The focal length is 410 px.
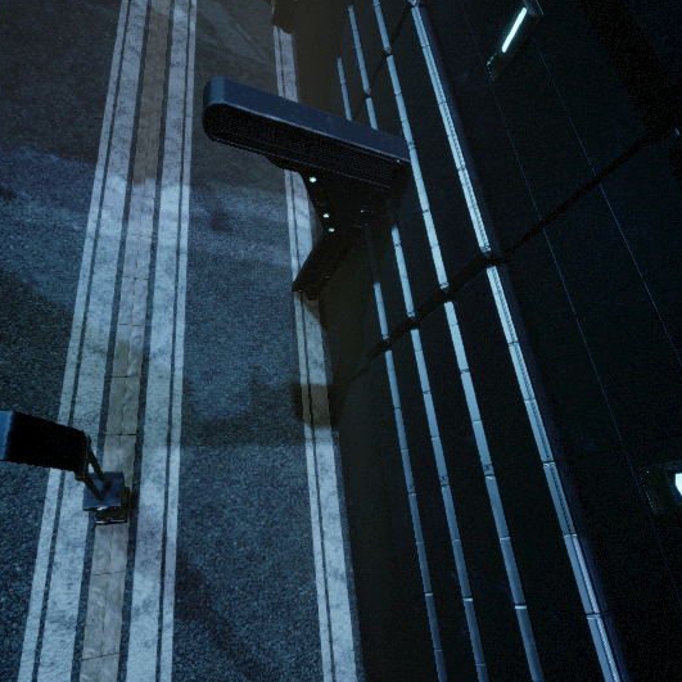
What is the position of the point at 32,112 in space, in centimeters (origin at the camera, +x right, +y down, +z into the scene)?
(-771, -568, 1061)

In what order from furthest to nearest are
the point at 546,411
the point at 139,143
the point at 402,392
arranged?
the point at 139,143 > the point at 402,392 > the point at 546,411

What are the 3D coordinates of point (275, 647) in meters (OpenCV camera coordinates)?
(-1.27, 5.96, 7.64)

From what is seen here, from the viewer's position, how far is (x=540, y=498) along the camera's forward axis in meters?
4.60

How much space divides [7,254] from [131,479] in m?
5.52

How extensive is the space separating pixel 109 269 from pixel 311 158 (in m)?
5.55

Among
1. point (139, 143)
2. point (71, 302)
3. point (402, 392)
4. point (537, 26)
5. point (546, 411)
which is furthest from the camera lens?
point (139, 143)

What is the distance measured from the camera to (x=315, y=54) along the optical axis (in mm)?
14324

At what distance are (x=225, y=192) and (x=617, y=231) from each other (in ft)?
34.0

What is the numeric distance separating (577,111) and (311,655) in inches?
392

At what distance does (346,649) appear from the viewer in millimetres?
8119

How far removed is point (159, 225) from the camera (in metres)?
10.7

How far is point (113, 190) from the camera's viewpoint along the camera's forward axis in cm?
1058

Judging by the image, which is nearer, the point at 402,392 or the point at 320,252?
the point at 402,392

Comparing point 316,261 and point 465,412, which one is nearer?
point 465,412

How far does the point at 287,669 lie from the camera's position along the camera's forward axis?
756cm

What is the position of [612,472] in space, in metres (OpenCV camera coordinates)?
(2.76, 1.34, 4.13)

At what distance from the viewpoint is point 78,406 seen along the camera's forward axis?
8117 millimetres

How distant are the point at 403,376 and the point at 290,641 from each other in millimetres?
5704

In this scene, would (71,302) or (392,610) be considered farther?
(71,302)

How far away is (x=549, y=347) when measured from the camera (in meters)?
4.96

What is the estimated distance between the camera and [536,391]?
4.97m

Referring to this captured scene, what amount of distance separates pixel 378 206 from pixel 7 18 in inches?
463
